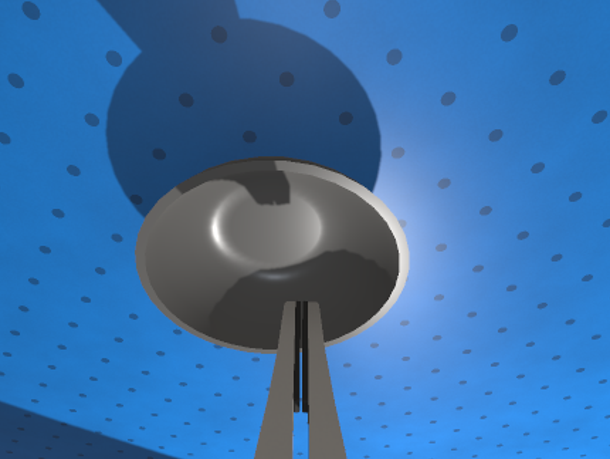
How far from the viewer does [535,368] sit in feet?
0.71

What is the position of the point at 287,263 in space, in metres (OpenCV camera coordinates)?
(-0.008, 0.013, 0.153)

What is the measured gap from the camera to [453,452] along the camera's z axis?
28.9 cm

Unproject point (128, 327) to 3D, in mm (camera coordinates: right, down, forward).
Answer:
(-87, 47, 183)

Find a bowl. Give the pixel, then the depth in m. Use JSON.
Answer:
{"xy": [270, 252], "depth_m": 0.148}

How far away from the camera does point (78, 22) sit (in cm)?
9.6

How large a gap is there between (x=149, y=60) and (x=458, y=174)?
10.7 cm

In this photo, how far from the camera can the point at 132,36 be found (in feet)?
0.33

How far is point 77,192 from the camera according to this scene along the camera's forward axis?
0.432ft

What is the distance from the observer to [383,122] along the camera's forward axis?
11.9cm

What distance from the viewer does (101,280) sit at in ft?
0.53

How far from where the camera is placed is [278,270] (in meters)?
0.15
